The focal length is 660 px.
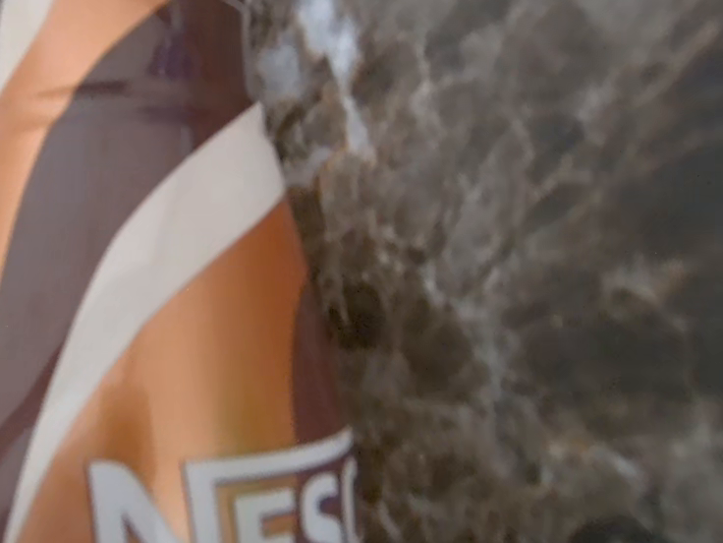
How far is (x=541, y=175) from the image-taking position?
0.306ft

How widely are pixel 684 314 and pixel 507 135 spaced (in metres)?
0.027

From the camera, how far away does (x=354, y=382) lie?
0.339 feet

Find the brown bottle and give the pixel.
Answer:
(126, 301)

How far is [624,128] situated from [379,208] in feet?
0.097

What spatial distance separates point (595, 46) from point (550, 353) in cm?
3.5

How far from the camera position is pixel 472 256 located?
0.097m

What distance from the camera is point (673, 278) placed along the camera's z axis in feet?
0.296

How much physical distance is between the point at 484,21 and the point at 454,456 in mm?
54

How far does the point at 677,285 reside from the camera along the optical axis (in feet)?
0.297

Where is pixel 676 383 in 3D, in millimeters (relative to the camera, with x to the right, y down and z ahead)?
(33, 11, 91)

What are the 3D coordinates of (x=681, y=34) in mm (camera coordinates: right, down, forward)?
(33, -25, 88)

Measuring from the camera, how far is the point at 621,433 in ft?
0.306

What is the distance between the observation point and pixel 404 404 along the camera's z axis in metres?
0.101

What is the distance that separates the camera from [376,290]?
101 mm
